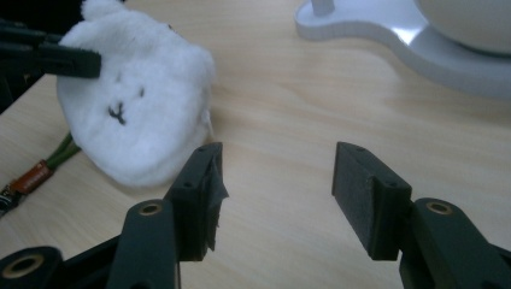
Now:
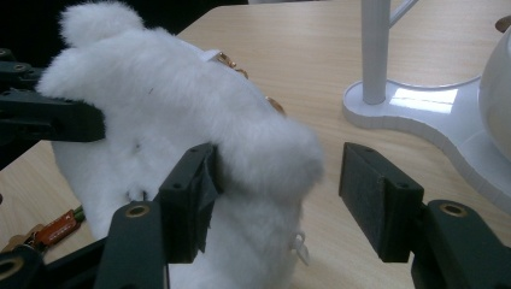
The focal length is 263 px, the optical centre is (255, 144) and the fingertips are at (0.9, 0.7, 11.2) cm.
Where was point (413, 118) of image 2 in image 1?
[359, 19]
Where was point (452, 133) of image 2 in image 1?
[394, 23]
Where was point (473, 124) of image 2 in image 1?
[411, 11]
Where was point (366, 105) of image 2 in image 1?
[317, 17]
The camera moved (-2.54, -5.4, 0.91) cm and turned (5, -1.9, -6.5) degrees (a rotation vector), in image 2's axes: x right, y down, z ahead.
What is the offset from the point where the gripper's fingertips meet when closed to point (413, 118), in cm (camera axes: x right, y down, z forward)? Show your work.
Match in image 1: (359, 19)
Lens distortion: small
Without the rotation = (359, 19) rotated by (-5, 1.9, 6.5) degrees = (377, 57)
Parallax in y = 57 - 118 = -61 px
Pixels from centre = 57 - 144 = -87 px
Depth = (focal length * move down - pixels from centre * move ahead) / parallax = (263 * (-5.4) - (-87) * 0.91) / (-61) = (-1420.2 - (-79.17)) / (-61) = -1341.03 / (-61) = 22.0 cm
Right of the camera ≈ 13.4 cm
Down from the camera ≈ -2.2 cm
Offset = (right, down, depth) - fingertips = (13.4, -2.2, 22.0) - (0.9, 0.7, 11.2) = (12.5, -2.9, 10.8) cm
Between the fingers? no
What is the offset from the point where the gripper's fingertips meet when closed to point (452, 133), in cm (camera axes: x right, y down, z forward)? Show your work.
Match in image 1: (394, 23)
Lens distortion: small
Without the rotation = (394, 23) rotated by (-5, 1.9, 6.5) degrees = (412, 64)
Parallax in y = 64 - 133 = -69 px
Pixels from centre = 64 - 144 = -80 px
Depth = (focal length * move down - pixels from centre * move ahead) / parallax = (263 * (-5.4) - (-80) * 0.91) / (-69) = (-1420.2 - (-72.8)) / (-69) = -1347.4 / (-69) = 19.5 cm
Right of the camera ≈ 14.8 cm
Down from the camera ≈ -0.8 cm
Offset = (right, down, depth) - fingertips = (14.8, -0.8, 19.5) - (0.9, 0.7, 11.2) = (13.9, -1.5, 8.3) cm
Between the fingers? no
